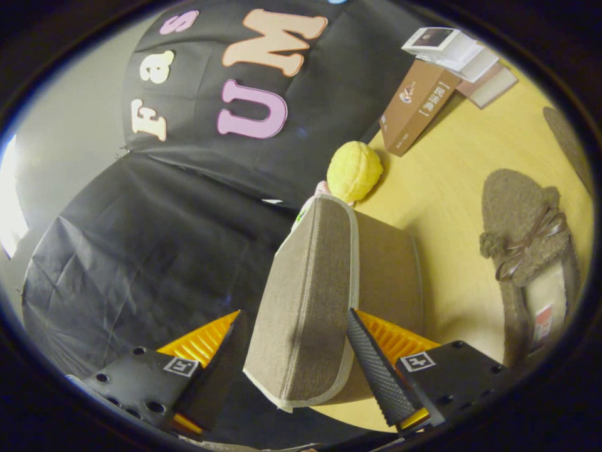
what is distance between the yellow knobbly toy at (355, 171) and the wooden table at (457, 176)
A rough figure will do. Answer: 9 in
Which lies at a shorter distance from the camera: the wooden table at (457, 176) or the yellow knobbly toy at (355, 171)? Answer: the wooden table
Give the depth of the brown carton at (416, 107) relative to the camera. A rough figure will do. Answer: 11 in
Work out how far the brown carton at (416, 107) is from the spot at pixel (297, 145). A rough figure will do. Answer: 24 in
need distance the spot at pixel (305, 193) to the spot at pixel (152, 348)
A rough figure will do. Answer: 42 in
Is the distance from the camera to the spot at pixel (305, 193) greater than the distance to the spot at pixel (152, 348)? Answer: yep
